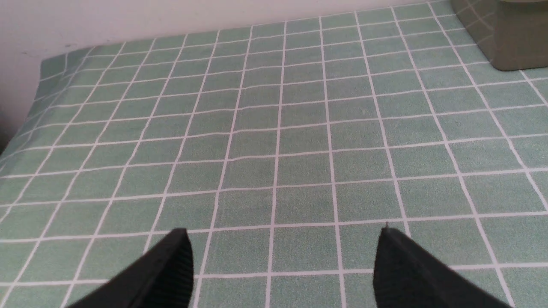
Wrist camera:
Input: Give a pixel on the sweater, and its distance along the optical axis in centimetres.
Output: I'd need a view that shows the sweater, and this one doesn't.
Input: From where this photo was taken, how far away is pixel 324,47? [centimetres]
Output: It's roughly 49.6 centimetres from the lens.
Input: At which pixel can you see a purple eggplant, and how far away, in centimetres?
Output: There isn't a purple eggplant in this view.
